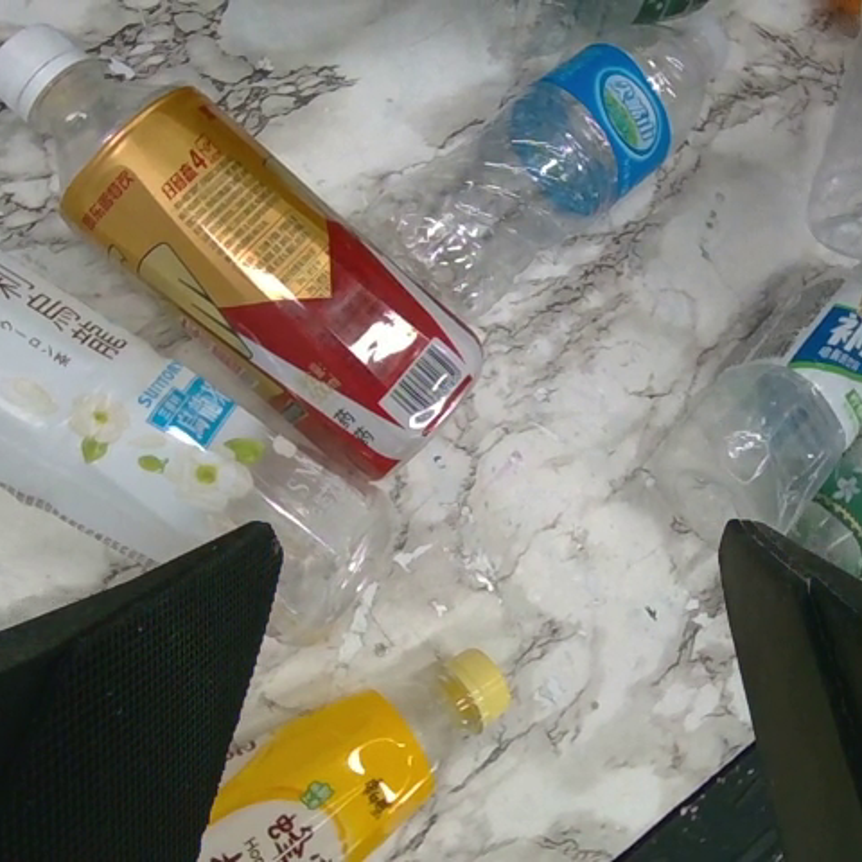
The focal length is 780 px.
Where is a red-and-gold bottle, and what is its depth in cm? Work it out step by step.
Pixel: (272, 270)
Endpoints: (6, 45), (437, 425)
Apparent span = √((437 - 6)² + (425 - 45)²) = 575 px
Real span ≈ 18.1 cm
Distance from the camera = focal length · real span / apparent span = 780 · 18.1 / 575 = 24.6 cm
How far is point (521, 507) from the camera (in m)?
0.361
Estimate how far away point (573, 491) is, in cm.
37.4
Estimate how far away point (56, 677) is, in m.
0.081
